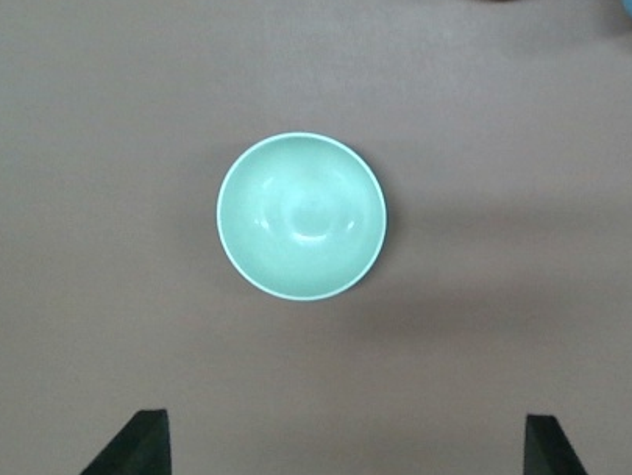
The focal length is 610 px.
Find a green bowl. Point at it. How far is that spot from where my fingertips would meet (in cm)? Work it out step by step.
Where the fingertips would meet: at (352, 427), depth: about 16.4 cm
Green bowl: at (303, 219), depth: about 52.3 cm
Ahead = object depth - fingertip depth = 52.3 - 16.4 = 35.9 cm
Right of the fingertips: about -6.6 cm
Down from the fingertips: about -4.9 cm
Distance = sqrt(ahead^2 + right^2 + down^2) = sqrt(35.9^2 + (-6.6)^2 + (-4.9)^2) = 36.8 cm
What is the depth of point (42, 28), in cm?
51.1
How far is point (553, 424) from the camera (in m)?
0.137
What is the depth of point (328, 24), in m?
0.505
